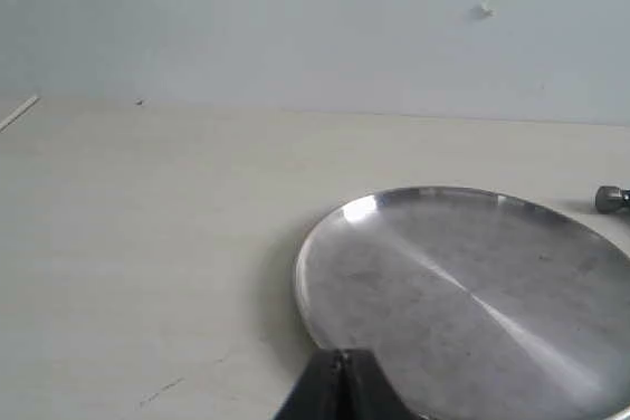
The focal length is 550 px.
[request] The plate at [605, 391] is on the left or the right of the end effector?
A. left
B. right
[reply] B. right
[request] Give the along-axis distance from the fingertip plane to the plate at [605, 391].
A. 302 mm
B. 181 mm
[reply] B. 181 mm
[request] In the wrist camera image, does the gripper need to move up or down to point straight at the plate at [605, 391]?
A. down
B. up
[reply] A. down
